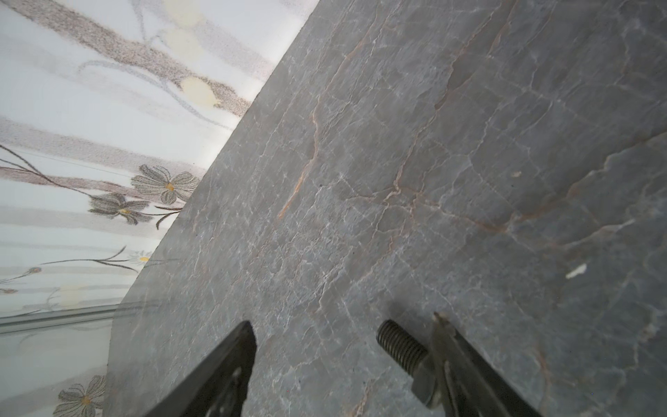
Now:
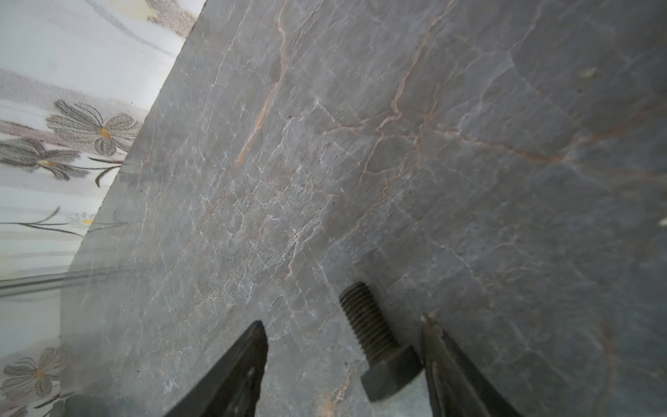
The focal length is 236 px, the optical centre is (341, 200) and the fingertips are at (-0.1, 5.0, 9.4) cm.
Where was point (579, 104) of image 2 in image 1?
[513, 194]
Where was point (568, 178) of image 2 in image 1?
[510, 243]
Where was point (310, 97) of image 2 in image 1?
[336, 172]
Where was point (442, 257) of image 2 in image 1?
[432, 297]
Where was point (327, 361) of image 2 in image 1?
[349, 381]
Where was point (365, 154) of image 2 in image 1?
[376, 218]
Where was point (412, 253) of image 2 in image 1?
[411, 293]
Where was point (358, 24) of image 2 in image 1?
[370, 125]
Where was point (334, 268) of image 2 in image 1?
[354, 303]
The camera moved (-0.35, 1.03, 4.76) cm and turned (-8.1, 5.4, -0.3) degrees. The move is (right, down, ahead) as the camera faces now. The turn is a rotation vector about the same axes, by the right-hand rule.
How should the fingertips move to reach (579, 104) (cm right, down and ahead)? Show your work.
In image 1: (513, 194)
Lens distortion: small
With the camera's turn undone = (513, 194) rotated by (8.1, -5.4, 0.3) degrees = (483, 162)
Disparity in x = 483 - 579 = -96 px
Pixels from centre = 483 - 341 = 142 px
Depth = (focal length * move right - pixels from centre * move ahead) / disparity = (236 * (-0.35) - 142 * 4.76) / (-96) = (-82.6 - 675.92) / (-96) = -758.52 / (-96) = 7.9 cm
Right of the camera ≈ 8.0 cm
Down from the camera ≈ -3.0 cm
From the fingertips = (right, down, depth) - fingertips = (8.0, -3.0, 7.9) - (-0.1, 5.0, 9.4) = (8.1, -8.0, -1.5) cm
Would the fingertips close on that exact spot? no
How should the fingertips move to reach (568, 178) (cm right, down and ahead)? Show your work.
In image 1: (510, 243)
Lens distortion: small
With the camera's turn undone = (510, 243) rotated by (8.1, -5.4, 0.3) degrees = (476, 208)
Disparity in x = 476 - 568 = -92 px
Pixels from centre = 476 - 341 = 135 px
Depth = (focal length * move right - pixels from centre * move ahead) / disparity = (236 * (-0.35) - 135 * 4.76) / (-92) = (-82.6 - 642.6) / (-92) = -725.2 / (-92) = 7.9 cm
Right of the camera = (x - centre x) * depth / focal length = (568 - 341) * 7.9 / 236 = 7.6 cm
Down from the camera = (y - centre y) * depth / focal length = (178 - 200) * 7.9 / 236 = -0.7 cm
From the fingertips = (right, down, depth) - fingertips = (7.6, -0.7, 7.9) - (-0.1, 5.0, 9.4) = (7.7, -5.7, -1.5) cm
Would the fingertips close on that exact spot? no
